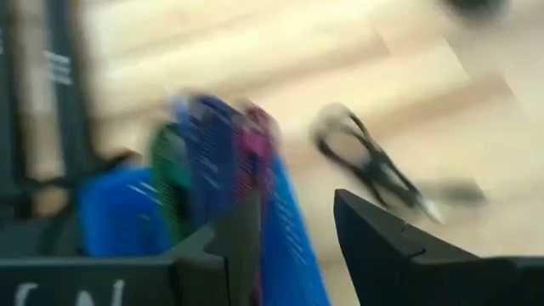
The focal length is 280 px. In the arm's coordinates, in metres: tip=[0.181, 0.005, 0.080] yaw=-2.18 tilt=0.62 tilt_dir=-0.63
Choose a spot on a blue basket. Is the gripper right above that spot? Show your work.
Blue basket: pixel (125, 232)
Where the gripper would land: (290, 212)
Error right in the image ≈ -0.107 m
Error up in the image ≈ -0.010 m
Image right, in the arm's axes = (cos(yaw), sin(yaw)) = (cos(-2.18), sin(-2.18)) = (-0.572, -0.820)
Image up, in the arm's axes = (-sin(yaw), cos(yaw)) = (0.820, -0.572)
Move = error right × image right + error up × image up = -0.107 × (-0.572, -0.820) + (-0.010) × (0.820, -0.572) = (0.053, 0.093) m
Goal = tip + move = (0.181, 0.005) + (0.053, 0.093) = (0.234, 0.098) m
Distance to move = √(0.053² + 0.093²) = 0.107 m
Lined up (within 0.02 m)? 0.107 ≥ 0.02, so no
